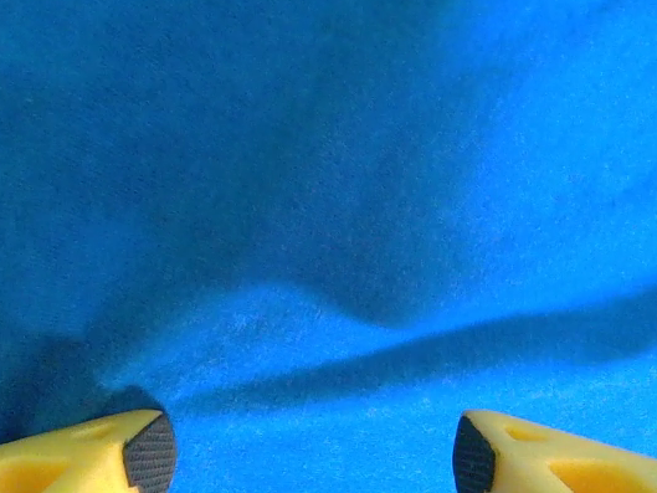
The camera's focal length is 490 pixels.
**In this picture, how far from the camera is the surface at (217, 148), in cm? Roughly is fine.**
8 centimetres.

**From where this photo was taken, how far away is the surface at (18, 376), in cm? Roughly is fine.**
Its depth is about 7 centimetres.

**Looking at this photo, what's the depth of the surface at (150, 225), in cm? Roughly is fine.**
The camera is 7 centimetres from the surface at (150, 225).

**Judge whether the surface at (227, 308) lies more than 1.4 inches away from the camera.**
yes

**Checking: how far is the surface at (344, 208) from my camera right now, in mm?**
About 90 millimetres from the camera.

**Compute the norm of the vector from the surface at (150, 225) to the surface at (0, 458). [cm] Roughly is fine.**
About 4 centimetres.

